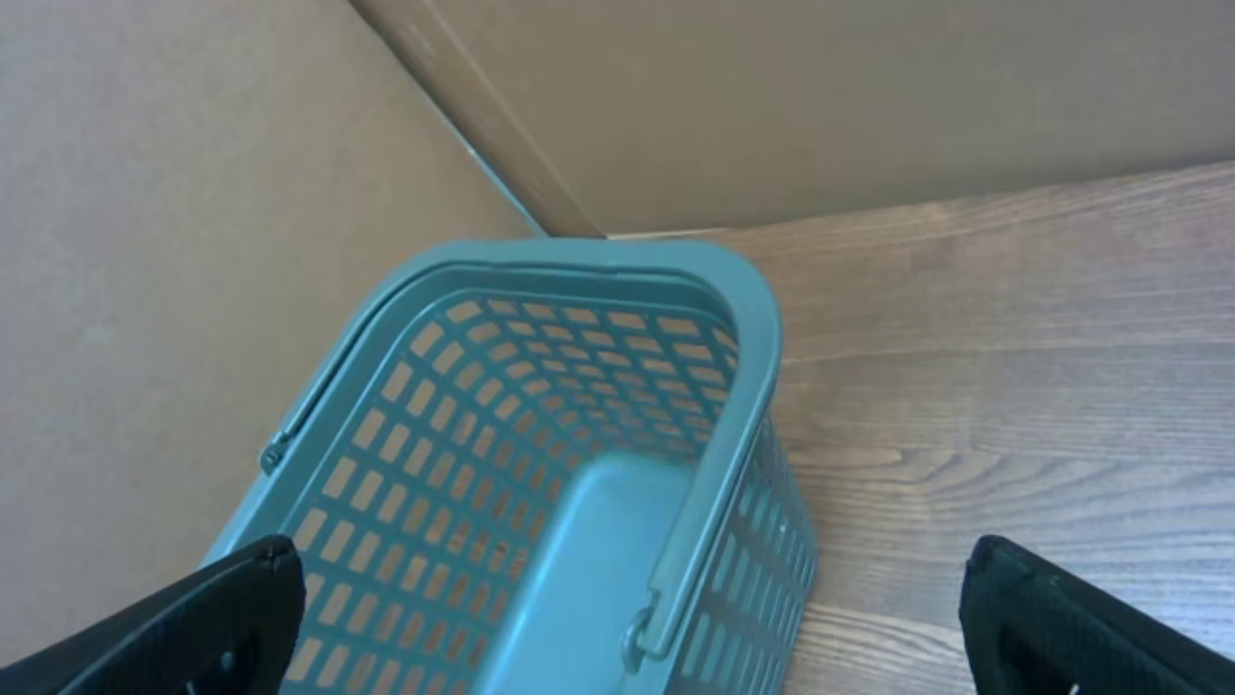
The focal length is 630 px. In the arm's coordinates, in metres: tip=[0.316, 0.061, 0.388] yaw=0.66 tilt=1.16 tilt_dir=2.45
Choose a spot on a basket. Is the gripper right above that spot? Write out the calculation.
Basket: pixel (543, 385)
Where the gripper would land: below the picture
Error right in the picture ≈ -0.197 m
Error up in the picture ≈ 0.249 m
Picture right, in the arm's axes = (cos(yaw), sin(yaw)) = (cos(0.66), sin(0.66)) = (0.790, 0.613)
Picture up, in the arm's axes = (-sin(yaw), cos(yaw)) = (-0.613, 0.790)
Move = error right · picture right + error up · picture up = -0.197 · (0.790, 0.613) + 0.249 · (-0.613, 0.790) = (-0.308, 0.076) m
New position = tip + move = (0.316, 0.061) + (-0.308, 0.076) = (0.008, 0.137) m
Distance to move = √((-0.308)² + 0.076²) = 0.317 m
Lined up (within 0.02 m)? 0.317 ≥ 0.02, so no
